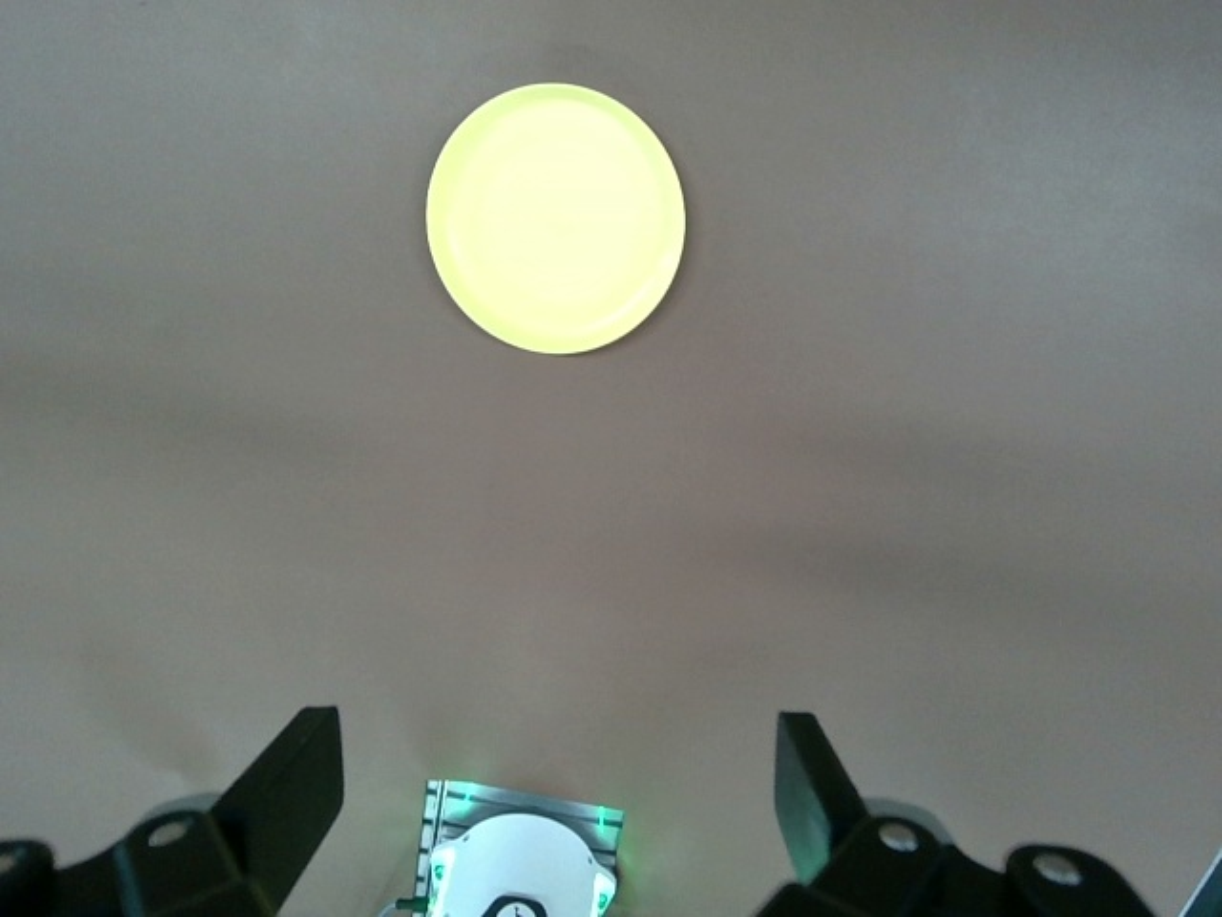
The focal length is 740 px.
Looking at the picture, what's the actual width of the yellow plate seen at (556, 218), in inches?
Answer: Looks like 7.4 in.
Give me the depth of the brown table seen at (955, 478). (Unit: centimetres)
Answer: Depth: 59.6 cm.
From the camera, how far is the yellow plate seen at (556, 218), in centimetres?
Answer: About 54.1 cm.
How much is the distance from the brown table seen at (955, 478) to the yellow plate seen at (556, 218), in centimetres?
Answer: Close to 37.6 cm.
